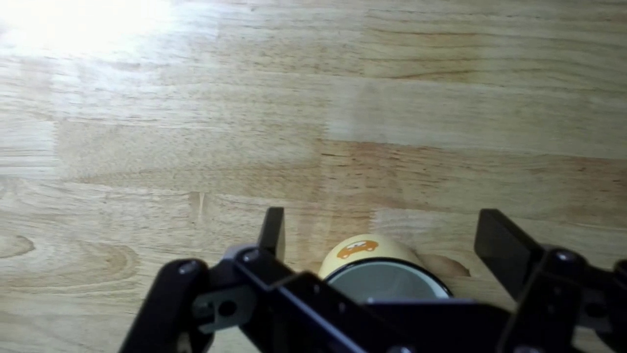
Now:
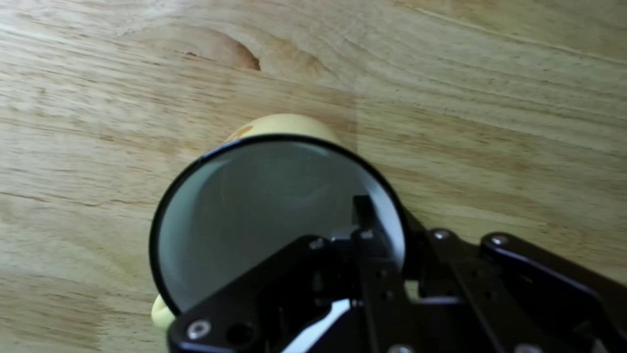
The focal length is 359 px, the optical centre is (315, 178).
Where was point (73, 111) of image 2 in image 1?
hidden
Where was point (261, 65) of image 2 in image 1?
[470, 273]
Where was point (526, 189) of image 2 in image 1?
out of view
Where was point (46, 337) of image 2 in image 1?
out of view
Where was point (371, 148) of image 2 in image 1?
hidden
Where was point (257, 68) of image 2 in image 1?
[468, 275]
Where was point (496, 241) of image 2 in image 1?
on the gripper
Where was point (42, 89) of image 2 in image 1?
hidden
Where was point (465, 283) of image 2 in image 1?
on the gripper
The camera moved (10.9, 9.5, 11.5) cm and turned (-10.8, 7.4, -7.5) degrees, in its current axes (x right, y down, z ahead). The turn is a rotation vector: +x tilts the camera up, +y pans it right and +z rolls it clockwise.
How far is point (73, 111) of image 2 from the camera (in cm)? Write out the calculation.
Same point in image 1: hidden, so can't triangulate
Depth ≈ 20.2 cm
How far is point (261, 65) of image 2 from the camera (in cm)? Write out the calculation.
Same point in image 1: (470, 273)
Lens distortion: small
Without the rotation = (470, 273) rotated by (10.8, -7.4, 7.5) degrees = (405, 216)
Shift in y = 216 - 65 = 151 px
Pixels from centre = 216 - 178 = 38 px
Depth = (focal length × move down - pixels from centre × move ahead) / shift = (359 × 9.5 - 38 × 11.5) / 151 = (3410.5 - 437) / 151 = 2973.5 / 151 = 19.7 cm
